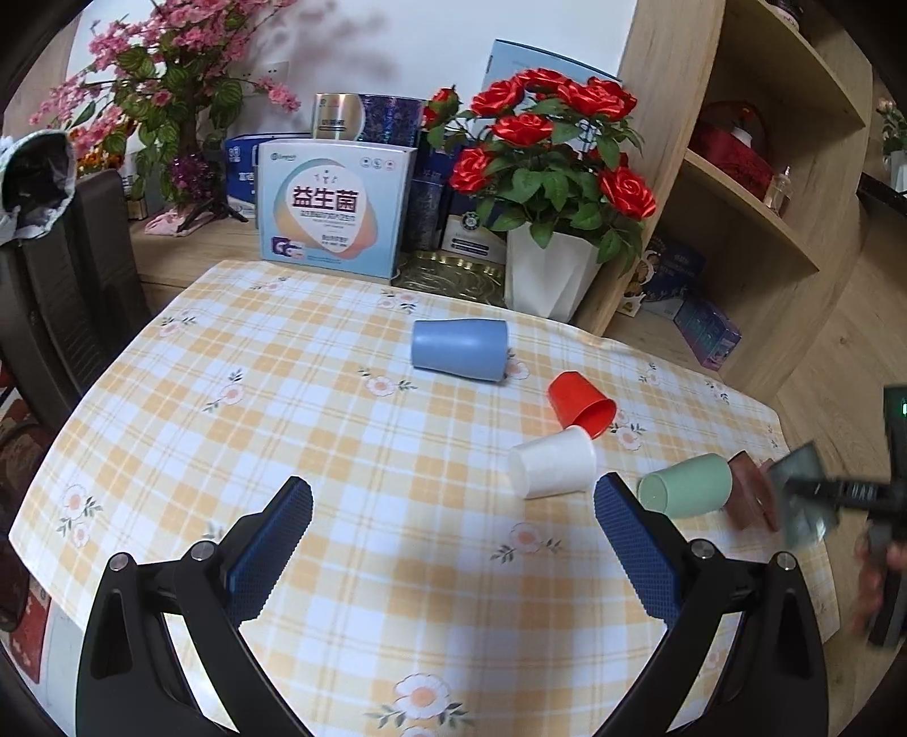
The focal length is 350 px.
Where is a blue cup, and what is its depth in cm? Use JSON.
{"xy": [470, 349], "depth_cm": 37.7}
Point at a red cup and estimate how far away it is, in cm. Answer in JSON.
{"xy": [577, 402], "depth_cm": 35.6}
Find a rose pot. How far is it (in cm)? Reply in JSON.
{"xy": [546, 282], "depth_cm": 50.0}
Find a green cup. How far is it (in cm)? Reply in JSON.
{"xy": [694, 487], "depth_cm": 28.8}
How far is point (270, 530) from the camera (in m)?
0.079
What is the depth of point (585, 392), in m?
0.363
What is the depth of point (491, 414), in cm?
38.5
